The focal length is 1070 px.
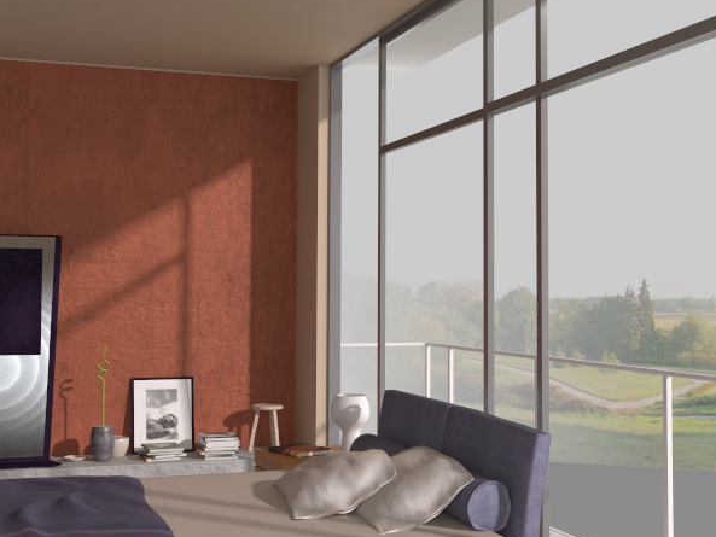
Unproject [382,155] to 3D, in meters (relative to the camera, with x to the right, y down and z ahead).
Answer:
(0.16, -0.75, 7.02)

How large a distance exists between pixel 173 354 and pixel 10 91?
2.27m

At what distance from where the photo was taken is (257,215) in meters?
8.37

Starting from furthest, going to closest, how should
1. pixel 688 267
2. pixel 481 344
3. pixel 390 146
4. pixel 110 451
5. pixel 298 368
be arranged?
pixel 481 344 > pixel 688 267 > pixel 298 368 > pixel 110 451 > pixel 390 146

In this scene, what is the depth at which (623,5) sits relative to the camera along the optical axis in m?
23.8

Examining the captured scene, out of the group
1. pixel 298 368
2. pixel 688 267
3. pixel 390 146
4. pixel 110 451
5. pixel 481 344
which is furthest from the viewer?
pixel 481 344

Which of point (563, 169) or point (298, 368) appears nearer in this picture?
point (298, 368)

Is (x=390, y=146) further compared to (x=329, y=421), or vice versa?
(x=329, y=421)

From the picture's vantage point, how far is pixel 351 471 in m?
4.43

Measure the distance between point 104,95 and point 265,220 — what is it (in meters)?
1.53

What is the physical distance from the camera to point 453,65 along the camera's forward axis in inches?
992

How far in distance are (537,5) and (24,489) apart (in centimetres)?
319

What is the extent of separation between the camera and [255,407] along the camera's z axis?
26.4 feet

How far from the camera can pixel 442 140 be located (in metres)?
25.3

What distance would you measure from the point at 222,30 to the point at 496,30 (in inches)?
740

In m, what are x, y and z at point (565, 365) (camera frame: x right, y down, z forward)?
(4.68, 2.17, 24.09)

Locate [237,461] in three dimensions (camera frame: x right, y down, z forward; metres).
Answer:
(-0.86, 1.37, 7.69)

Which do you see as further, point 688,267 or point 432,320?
point 432,320

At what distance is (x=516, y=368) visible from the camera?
2450 cm

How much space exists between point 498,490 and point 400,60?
4.43 metres

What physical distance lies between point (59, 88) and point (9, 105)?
1.24 feet

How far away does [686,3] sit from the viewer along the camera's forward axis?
2330cm

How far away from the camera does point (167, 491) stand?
191 inches
